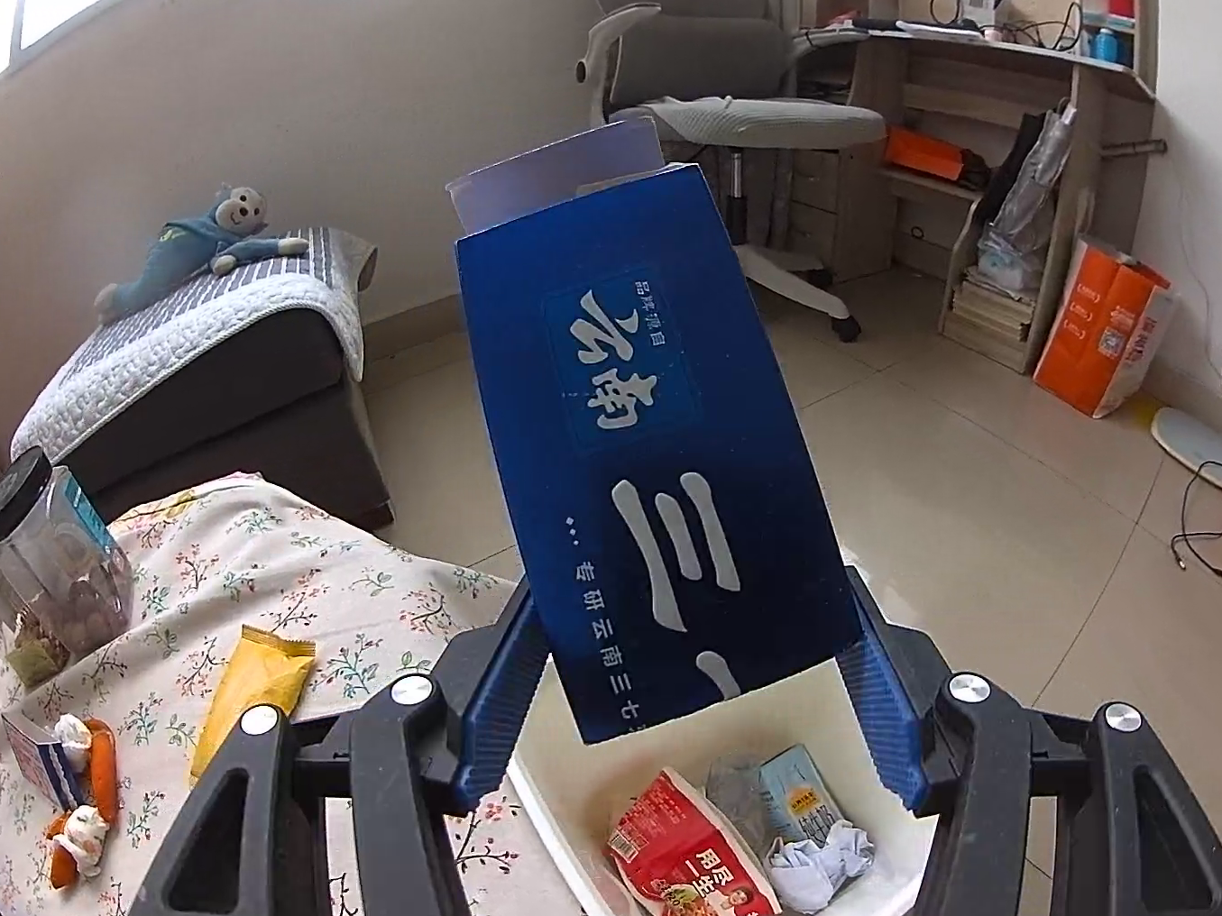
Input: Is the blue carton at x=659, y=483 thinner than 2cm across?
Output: No
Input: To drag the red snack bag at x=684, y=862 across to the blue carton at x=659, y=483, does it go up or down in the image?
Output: Up
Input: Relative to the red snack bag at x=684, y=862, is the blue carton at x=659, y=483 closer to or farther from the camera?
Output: Closer
